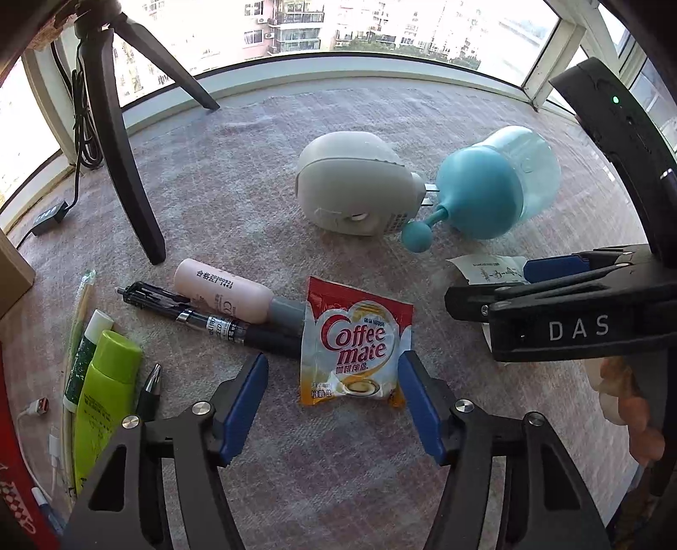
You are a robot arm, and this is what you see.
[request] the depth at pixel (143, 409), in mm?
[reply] 97 mm.
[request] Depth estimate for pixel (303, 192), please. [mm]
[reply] 128 mm.
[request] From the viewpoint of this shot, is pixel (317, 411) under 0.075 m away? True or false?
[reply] False.
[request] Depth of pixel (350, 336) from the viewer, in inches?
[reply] 4.8 in.
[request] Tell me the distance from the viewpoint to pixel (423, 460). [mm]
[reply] 113 mm.
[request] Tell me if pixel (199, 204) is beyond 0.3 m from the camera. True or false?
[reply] False.
